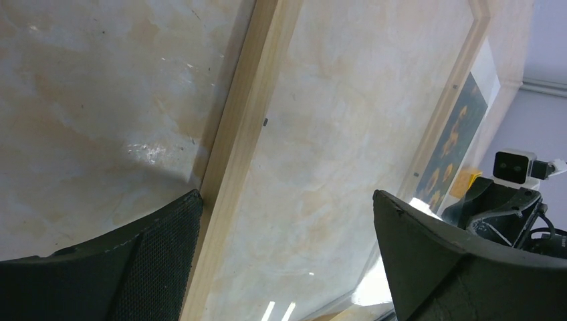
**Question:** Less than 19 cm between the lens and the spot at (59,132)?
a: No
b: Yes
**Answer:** b: Yes

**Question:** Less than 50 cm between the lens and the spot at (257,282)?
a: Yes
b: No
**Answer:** a: Yes

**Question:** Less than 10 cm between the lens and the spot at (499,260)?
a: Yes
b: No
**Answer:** a: Yes

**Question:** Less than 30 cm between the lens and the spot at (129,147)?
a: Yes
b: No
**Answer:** a: Yes

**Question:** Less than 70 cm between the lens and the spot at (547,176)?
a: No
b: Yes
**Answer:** b: Yes

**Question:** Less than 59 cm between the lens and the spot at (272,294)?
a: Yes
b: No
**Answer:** a: Yes

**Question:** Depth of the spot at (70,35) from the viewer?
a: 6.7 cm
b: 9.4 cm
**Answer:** b: 9.4 cm

